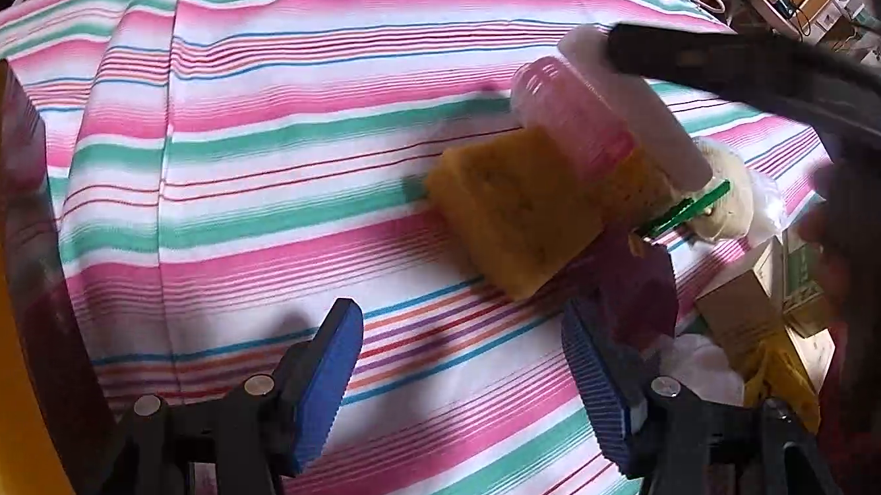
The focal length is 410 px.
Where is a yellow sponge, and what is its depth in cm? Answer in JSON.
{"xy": [512, 198], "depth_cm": 17.4}
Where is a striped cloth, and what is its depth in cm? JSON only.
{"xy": [248, 113], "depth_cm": 18.9}
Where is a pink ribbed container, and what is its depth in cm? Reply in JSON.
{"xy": [548, 94], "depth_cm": 19.3}
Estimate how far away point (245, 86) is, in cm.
19.5
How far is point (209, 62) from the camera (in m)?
0.195
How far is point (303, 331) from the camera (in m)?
0.146
